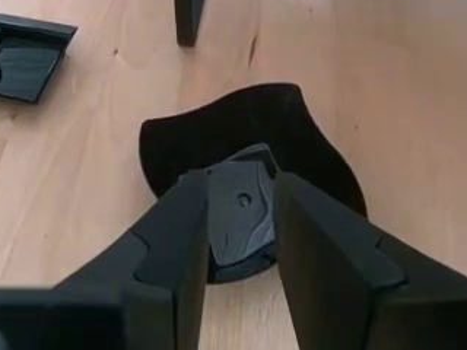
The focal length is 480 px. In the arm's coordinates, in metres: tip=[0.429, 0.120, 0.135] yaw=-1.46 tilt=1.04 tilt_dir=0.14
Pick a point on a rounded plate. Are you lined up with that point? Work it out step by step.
Rounded plate: pixel (229, 126)
Spot straight below the gripper: (233, 348)
Offset right in the image ≈ 0.000 m
Offset up in the image ≈ 0.095 m
Image right, in the arm's axes = (cos(yaw), sin(yaw)) = (cos(-1.46), sin(-1.46)) = (0.111, -0.994)
Image up, in the arm's axes = (-sin(yaw), cos(yaw)) = (0.994, 0.111)
Move = offset right * image right + offset up * image up = 0.000 * (0.111, -0.994) + 0.095 * (0.994, 0.111) = (0.094, 0.011) m
New position = tip + move = (0.429, 0.120) + (0.094, 0.011) = (0.523, 0.131) m
Length of the move = sqrt(0.094^2 + 0.011^2) = 0.095 m
Lined up (within 0.02 m)? 0.095 >= 0.02, so no
